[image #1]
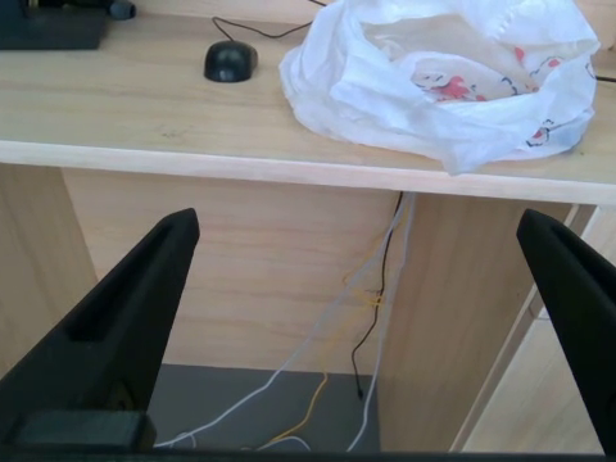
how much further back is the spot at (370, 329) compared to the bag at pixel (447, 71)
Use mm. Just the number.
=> 609
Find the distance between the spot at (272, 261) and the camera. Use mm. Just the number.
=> 981
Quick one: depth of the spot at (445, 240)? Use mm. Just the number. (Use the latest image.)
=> 651
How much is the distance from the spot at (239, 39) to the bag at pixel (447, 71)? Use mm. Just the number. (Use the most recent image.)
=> 302
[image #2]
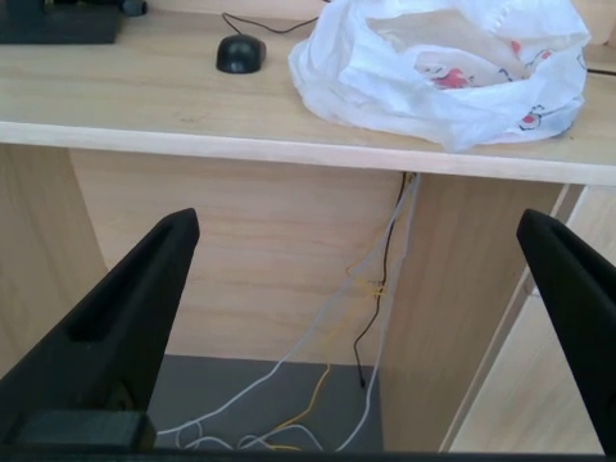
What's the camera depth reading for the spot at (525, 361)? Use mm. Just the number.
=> 487
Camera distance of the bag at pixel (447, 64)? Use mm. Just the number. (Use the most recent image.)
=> 499
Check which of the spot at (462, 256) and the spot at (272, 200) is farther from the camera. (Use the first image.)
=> spot at (272, 200)
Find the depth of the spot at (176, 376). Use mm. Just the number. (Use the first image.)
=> 1193
